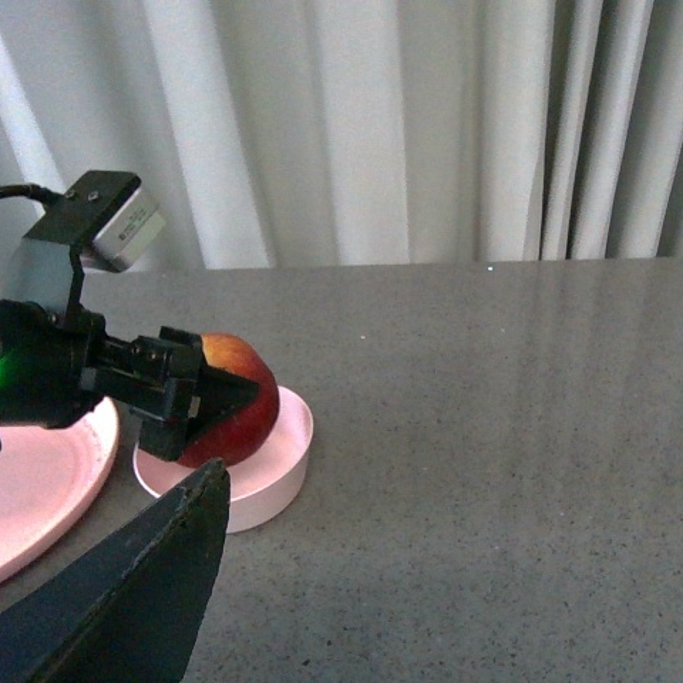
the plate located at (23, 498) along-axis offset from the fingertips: 20.7cm
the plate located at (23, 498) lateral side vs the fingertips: left
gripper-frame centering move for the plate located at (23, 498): left 28.1cm; down 21.5cm
